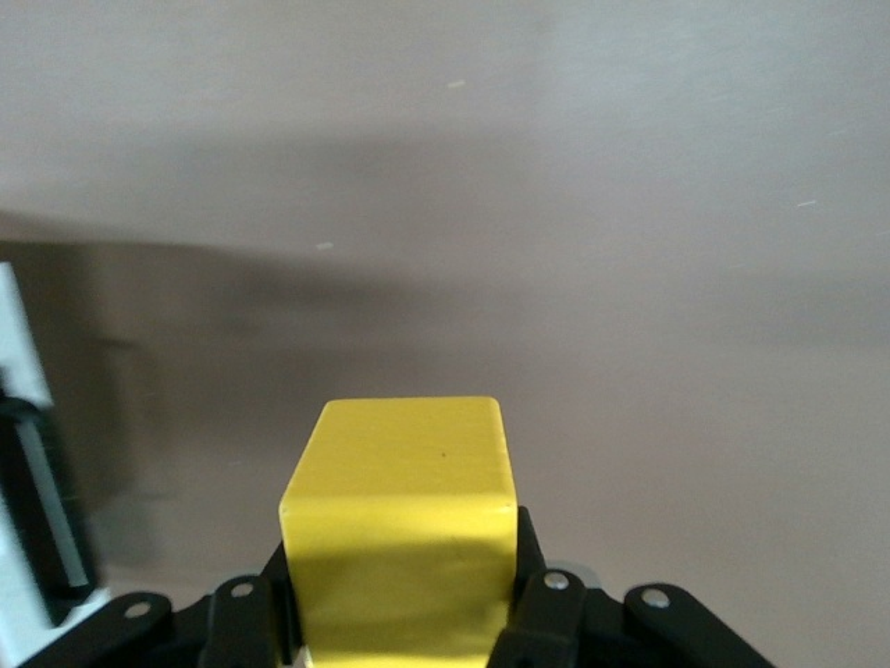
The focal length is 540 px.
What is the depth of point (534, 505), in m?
0.494
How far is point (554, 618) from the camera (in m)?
0.101
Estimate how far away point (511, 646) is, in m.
0.087
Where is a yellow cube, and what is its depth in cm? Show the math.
Pixel: (397, 514)
Edge pixels: (282, 533), (515, 533)
Span in pixels = 515 − 282 = 233 px
True span ≈ 5.4 cm
Depth = focal length × true span ÷ span in pixels = 540 × 5.4 ÷ 233 = 12.5 cm
